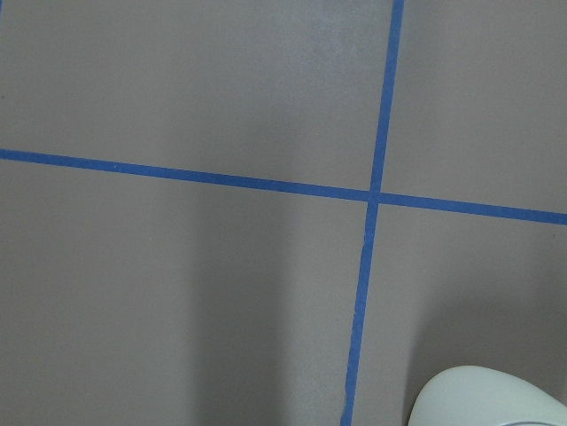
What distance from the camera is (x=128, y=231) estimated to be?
40.3cm

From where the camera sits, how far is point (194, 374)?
396 mm

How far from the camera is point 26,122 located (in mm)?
413

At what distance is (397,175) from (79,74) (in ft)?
1.079

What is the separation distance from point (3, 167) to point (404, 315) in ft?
1.388

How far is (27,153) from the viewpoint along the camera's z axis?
1.354 ft

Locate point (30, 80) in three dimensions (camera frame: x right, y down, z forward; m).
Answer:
(-0.257, -0.133, 0.413)

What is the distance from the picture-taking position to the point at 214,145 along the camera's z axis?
0.397 m

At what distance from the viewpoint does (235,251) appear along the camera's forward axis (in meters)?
0.394

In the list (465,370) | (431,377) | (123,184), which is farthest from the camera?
(123,184)

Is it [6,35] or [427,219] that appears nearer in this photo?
[427,219]

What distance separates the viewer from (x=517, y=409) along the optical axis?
0.269 metres

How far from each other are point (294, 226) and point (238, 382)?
15.8 centimetres

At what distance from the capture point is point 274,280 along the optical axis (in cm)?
39.1

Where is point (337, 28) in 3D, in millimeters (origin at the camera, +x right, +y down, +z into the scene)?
(52, -173, 388)

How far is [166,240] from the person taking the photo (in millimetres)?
400

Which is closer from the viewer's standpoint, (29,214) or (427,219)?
(427,219)

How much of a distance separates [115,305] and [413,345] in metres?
0.289

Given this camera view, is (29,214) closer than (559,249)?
No

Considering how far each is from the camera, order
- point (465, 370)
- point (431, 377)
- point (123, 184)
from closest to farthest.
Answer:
point (465, 370) < point (431, 377) < point (123, 184)

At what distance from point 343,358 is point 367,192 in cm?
15.8

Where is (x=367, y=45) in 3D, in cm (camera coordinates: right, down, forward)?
(7.9, -15.6, 38.6)

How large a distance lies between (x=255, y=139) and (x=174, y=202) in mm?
100
